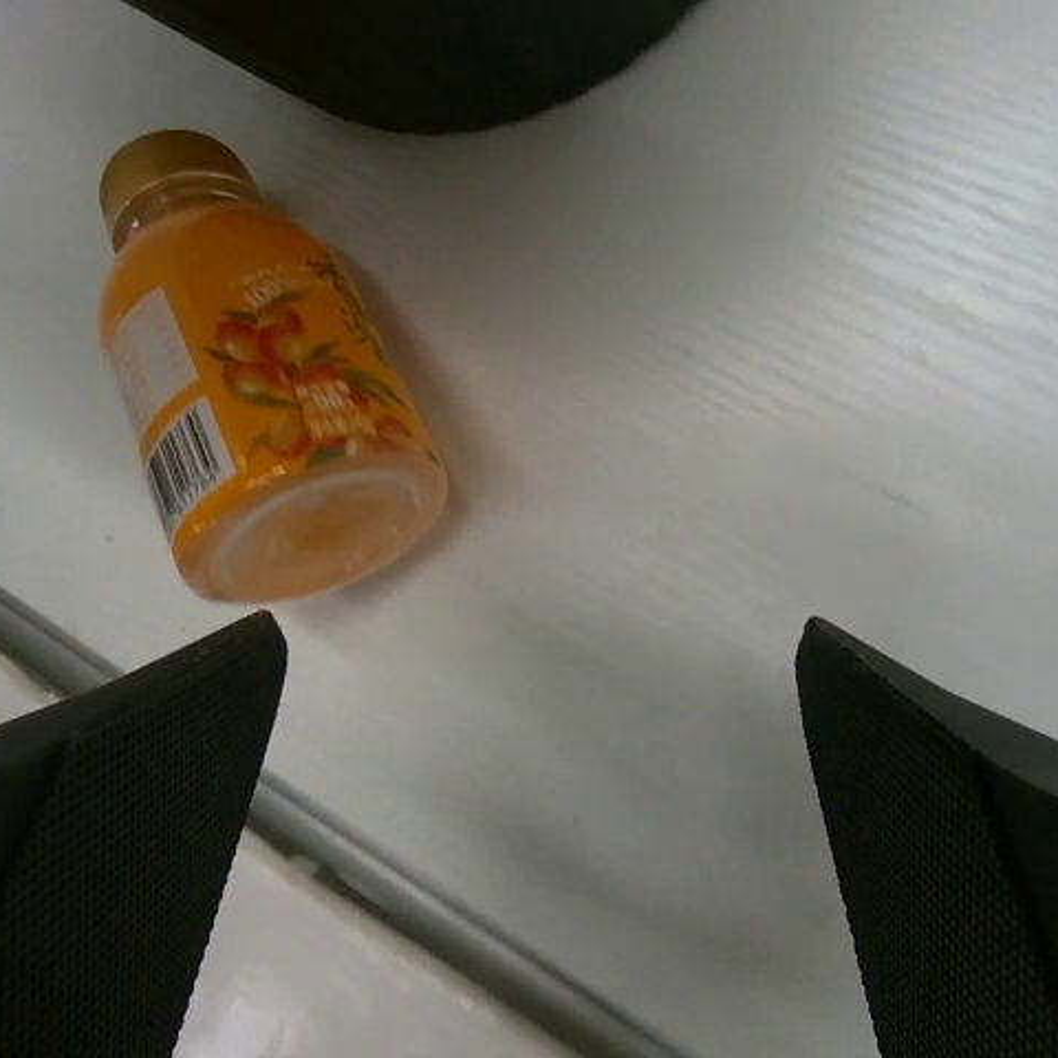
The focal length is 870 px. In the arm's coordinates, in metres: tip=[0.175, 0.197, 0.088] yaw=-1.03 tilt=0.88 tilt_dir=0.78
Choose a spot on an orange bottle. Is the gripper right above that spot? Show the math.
Orange bottle: at (254, 419)
Where the gripper would land: (633, 594)
Gap right in the picture ≈ -0.062 m
Gap up in the picture ≈ 0.040 m
Picture right, in the arm's axes = (cos(yaw), sin(yaw)) = (cos(-1.03), sin(-1.03)) = (0.515, -0.857)
Picture up, in the arm's axes = (-sin(yaw), cos(yaw)) = (0.857, 0.515)
Move = gap right × picture right + gap up × picture up = -0.062 × (0.515, -0.857) + 0.040 × (0.857, 0.515) = (0.002, 0.074) m
Goal = tip + move = (0.175, 0.197) + (0.002, 0.074) = (0.177, 0.271) m
Length of the move = √(0.002² + 0.074²) = 0.074 m
Lined up (within 0.02 m)? 0.074 ≥ 0.02, so no
